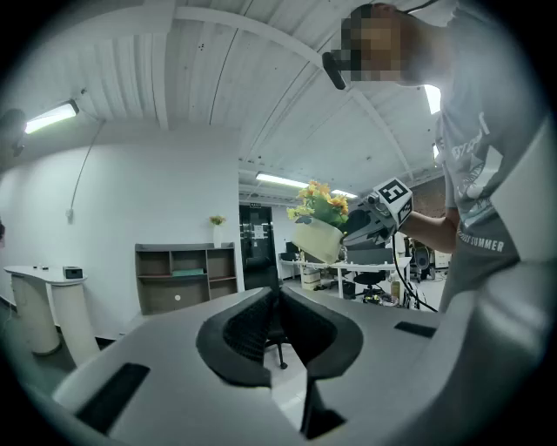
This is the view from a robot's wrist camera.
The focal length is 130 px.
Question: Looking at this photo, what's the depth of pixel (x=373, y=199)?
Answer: approximately 26.0 centimeters

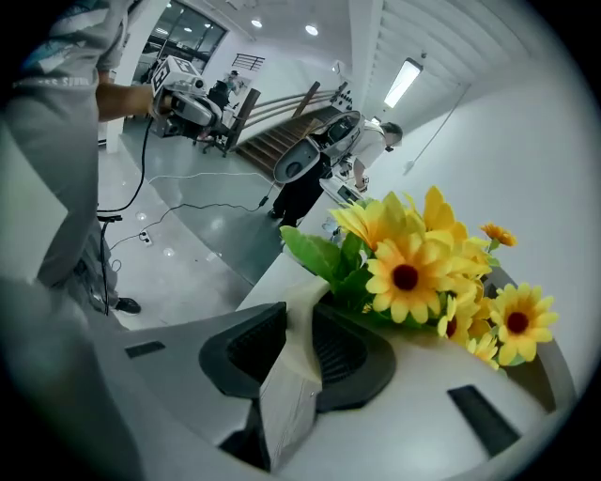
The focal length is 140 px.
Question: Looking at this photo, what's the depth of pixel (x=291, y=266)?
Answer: approximately 62.8 centimeters

